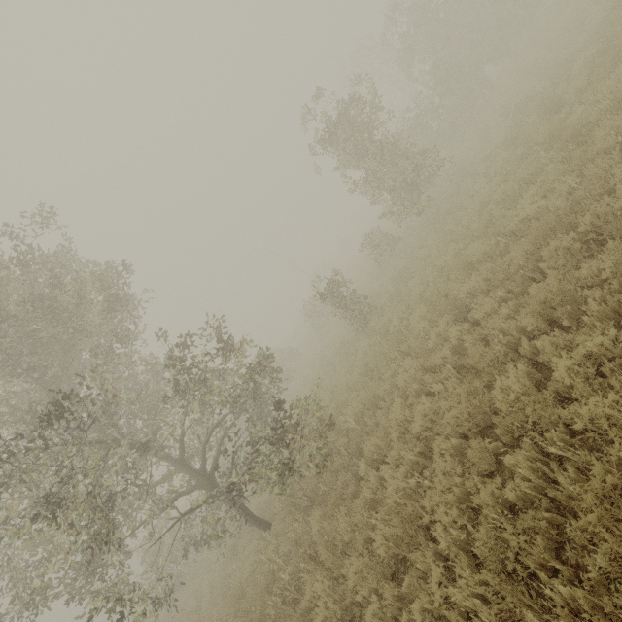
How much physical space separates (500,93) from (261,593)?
22597 millimetres

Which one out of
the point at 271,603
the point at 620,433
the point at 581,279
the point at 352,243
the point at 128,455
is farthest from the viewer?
the point at 352,243

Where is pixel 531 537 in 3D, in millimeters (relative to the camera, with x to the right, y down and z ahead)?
(2360, 2433, 3334)

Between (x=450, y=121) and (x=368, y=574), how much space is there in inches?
849

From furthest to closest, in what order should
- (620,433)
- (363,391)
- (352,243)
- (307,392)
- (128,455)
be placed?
(352,243)
(307,392)
(363,391)
(128,455)
(620,433)

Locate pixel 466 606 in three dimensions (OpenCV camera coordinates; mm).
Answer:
(1738, 3317, 3486)

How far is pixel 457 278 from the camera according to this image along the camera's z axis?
8680 millimetres

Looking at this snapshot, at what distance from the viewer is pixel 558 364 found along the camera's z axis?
3812 millimetres

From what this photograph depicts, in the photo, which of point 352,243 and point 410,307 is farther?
point 352,243

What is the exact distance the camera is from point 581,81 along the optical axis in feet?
25.7

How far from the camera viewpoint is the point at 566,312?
4.55 meters

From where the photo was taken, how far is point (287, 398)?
21172 mm

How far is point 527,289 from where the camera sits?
583cm

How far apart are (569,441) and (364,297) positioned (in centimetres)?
1042

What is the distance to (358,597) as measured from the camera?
5.04 meters

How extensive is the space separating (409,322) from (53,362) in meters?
11.0

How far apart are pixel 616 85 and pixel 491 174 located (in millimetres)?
4506

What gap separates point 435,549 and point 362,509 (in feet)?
7.03

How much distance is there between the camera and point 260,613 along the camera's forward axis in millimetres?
6867

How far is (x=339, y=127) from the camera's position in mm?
12469

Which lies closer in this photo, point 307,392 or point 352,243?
point 307,392

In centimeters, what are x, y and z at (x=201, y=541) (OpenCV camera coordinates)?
(-399, 841, 1134)

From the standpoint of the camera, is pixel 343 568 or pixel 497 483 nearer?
pixel 497 483
